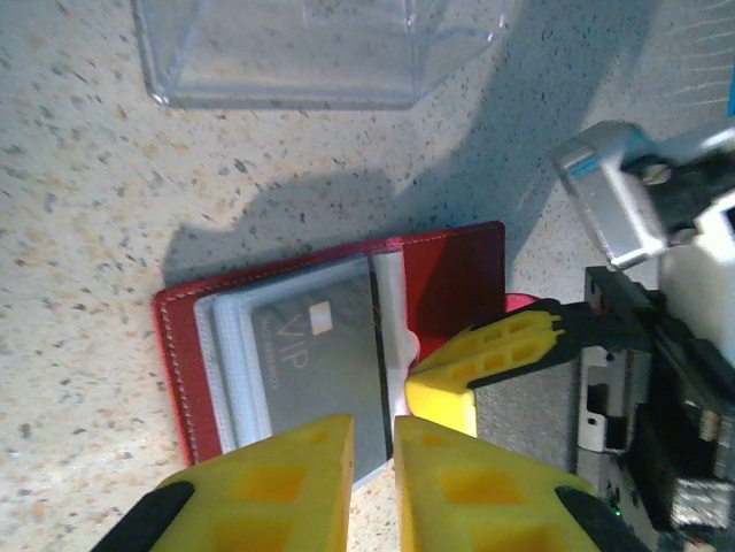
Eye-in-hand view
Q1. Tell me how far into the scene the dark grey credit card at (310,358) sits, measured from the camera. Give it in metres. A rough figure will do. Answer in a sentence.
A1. The camera is 0.16 m from the dark grey credit card at (310,358).

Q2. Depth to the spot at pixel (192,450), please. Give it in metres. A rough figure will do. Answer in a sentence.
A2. I'd estimate 0.14 m.

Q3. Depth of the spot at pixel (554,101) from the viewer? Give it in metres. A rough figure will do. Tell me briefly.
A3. Depth: 0.26 m.

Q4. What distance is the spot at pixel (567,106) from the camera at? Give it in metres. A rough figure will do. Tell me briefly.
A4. 0.27 m from the camera.

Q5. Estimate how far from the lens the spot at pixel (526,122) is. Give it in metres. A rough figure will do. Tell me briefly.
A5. Maybe 0.25 m.

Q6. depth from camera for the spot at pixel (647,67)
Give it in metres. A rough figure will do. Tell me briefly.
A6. Around 0.34 m.

